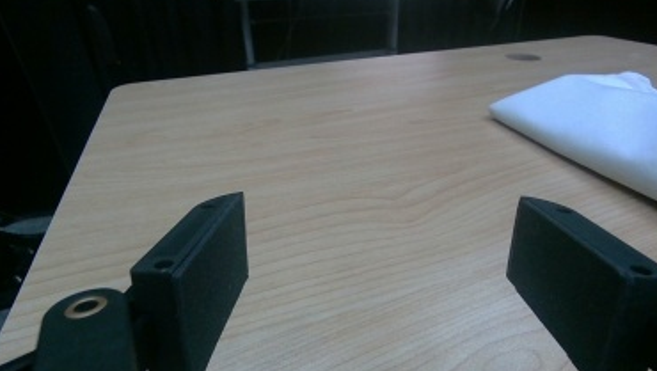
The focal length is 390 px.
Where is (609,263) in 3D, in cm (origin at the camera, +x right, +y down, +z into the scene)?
(5.0, 1.4, 6.7)

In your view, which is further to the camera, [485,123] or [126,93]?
[126,93]

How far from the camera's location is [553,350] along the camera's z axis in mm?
145

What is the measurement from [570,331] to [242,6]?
184.1 cm

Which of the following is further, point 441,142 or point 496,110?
point 496,110

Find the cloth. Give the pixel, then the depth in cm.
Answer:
(631, 137), 24.7 cm

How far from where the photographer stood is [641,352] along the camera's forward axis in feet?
0.21

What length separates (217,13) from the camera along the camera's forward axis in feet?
6.00

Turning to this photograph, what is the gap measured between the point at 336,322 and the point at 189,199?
0.444 ft

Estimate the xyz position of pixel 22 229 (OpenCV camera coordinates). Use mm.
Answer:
(-1064, 155, 1364)

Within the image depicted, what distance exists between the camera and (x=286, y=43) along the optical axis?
77.32 inches

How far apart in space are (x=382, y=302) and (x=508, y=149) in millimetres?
188

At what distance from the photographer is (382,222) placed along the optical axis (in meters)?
0.22

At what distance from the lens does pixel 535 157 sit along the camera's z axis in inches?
11.15

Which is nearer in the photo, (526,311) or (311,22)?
(526,311)

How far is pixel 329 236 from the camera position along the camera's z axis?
8.33 inches

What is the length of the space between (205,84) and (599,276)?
0.47 m

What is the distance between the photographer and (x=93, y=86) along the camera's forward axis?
1290 millimetres
